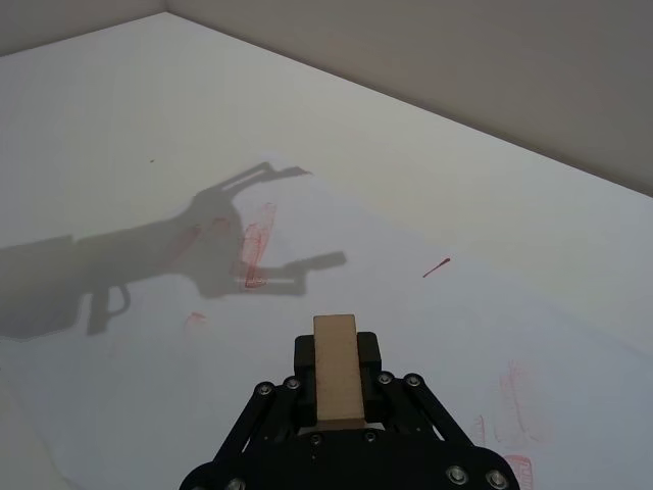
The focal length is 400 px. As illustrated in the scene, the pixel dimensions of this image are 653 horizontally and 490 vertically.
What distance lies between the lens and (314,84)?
1.107 feet

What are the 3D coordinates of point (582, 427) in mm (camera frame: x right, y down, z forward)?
(104, 75, 163)

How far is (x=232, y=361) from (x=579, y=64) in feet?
0.939

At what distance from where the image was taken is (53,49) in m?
0.463

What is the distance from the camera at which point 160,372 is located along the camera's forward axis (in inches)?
7.82

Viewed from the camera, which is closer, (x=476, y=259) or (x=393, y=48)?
(x=476, y=259)

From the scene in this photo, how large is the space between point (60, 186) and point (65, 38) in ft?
1.112

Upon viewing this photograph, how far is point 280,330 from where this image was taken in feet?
0.665

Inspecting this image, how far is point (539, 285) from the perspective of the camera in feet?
0.655

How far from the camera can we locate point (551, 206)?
228 millimetres

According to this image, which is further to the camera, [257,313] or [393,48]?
[393,48]

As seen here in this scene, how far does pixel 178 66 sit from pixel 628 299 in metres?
0.402

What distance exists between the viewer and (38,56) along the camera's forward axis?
45.5 cm

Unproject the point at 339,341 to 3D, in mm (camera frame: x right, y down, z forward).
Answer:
(4, 38, 156)

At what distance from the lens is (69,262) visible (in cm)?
25.0

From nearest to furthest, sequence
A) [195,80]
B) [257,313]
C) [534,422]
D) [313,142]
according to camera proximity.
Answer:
1. [534,422]
2. [257,313]
3. [313,142]
4. [195,80]

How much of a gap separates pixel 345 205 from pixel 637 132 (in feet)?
0.657
